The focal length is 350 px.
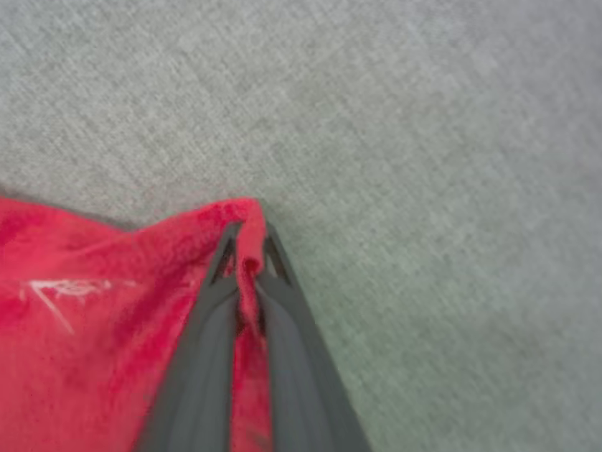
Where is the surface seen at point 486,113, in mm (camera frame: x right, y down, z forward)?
(54, -34, 112)

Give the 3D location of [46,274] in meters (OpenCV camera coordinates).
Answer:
(-0.068, 0.013, 0.085)

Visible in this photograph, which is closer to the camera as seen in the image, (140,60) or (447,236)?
(140,60)

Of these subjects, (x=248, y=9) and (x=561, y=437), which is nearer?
(x=248, y=9)

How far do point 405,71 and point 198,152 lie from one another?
64 mm

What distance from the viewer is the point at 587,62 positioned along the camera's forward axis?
0.393ft

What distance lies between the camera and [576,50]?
11.8 cm

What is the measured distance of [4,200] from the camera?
0.081 m

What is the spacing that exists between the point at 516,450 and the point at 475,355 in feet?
0.134

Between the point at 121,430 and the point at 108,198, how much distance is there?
65 millimetres

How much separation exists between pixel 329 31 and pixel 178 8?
1.66 inches

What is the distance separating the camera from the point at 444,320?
11.7cm

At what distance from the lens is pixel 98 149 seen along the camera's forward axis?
8.8cm

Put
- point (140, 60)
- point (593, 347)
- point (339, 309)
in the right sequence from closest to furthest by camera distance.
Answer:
point (140, 60) → point (339, 309) → point (593, 347)

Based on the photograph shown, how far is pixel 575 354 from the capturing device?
13.0 centimetres

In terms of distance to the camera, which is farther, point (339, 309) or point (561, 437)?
point (561, 437)

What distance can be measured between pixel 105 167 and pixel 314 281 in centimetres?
6.8

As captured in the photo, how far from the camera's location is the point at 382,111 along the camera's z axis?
0.104 m

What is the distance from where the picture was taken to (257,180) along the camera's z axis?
3.87 inches

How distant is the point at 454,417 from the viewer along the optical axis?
122mm

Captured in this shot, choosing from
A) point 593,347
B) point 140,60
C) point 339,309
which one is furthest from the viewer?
point 593,347

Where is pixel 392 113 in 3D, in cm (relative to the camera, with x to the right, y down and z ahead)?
(2.6, -3.2, 10.5)

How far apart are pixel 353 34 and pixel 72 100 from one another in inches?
3.14
